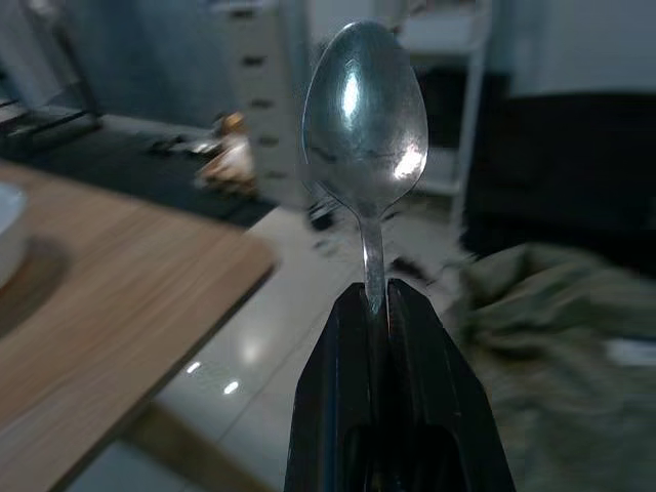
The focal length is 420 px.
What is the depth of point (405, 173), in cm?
12.2
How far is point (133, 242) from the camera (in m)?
0.33
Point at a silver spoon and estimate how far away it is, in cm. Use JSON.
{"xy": [365, 128], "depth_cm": 11.9}
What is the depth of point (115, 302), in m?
0.28
